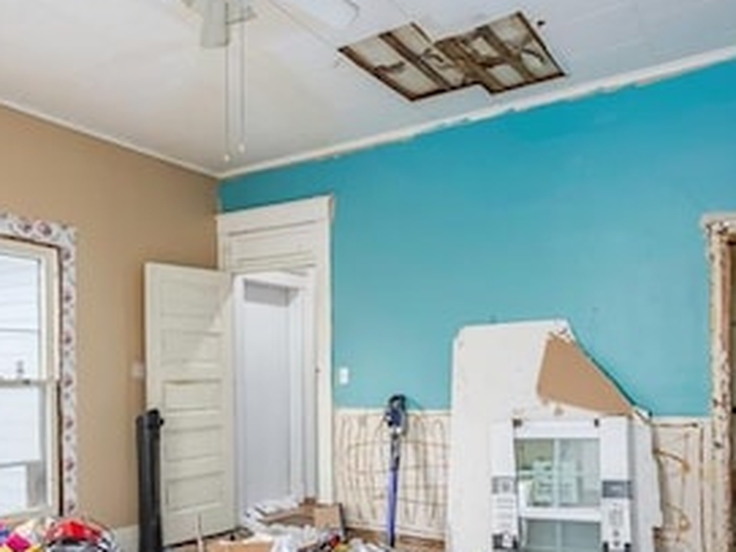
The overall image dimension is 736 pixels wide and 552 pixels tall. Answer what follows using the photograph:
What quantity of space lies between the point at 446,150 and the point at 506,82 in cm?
62

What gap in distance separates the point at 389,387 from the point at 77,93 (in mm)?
2751

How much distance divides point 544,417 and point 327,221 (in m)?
2.13

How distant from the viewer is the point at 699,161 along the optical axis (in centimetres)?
403

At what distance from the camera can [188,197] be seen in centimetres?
540

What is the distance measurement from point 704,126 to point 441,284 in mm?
1675

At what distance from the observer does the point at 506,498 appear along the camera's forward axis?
392cm

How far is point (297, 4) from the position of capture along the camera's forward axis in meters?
2.80

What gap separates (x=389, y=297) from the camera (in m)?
4.82

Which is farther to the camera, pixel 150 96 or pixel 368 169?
pixel 368 169

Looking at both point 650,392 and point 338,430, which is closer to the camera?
point 650,392

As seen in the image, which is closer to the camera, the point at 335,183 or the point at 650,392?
the point at 650,392

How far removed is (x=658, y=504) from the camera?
377cm

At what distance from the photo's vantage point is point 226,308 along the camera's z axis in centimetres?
533

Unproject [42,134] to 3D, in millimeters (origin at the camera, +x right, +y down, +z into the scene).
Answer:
(-2116, -880, 4294)

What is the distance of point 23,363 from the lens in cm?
404

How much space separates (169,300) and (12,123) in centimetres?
153

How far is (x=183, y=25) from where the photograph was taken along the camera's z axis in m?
3.40

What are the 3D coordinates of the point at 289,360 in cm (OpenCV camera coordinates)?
(-82, 88, 665)

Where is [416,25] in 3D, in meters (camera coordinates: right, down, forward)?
(0.20, -1.18, 3.58)

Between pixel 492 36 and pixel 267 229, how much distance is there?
2.32 m
